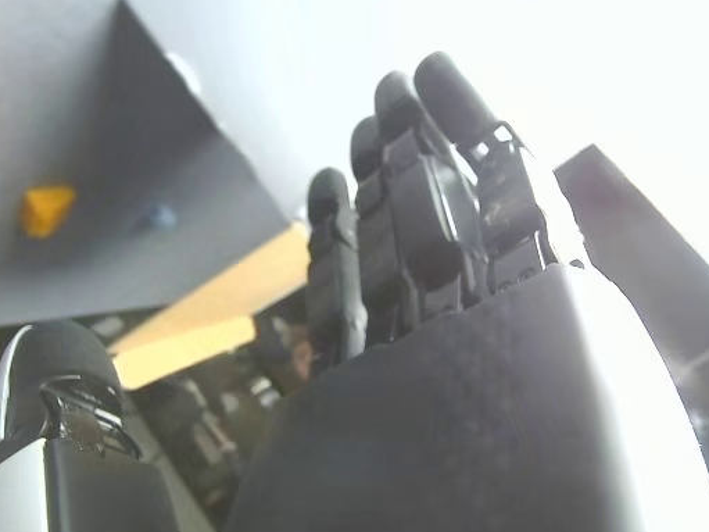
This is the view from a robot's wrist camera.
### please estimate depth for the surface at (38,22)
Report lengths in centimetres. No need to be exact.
24 cm

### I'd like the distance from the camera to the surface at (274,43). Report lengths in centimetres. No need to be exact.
22 cm

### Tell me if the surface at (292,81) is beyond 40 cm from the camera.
no

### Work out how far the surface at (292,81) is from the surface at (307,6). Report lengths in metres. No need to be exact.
0.04 m

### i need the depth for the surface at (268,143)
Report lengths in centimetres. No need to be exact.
22 cm

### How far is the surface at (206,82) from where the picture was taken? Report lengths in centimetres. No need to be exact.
23 cm

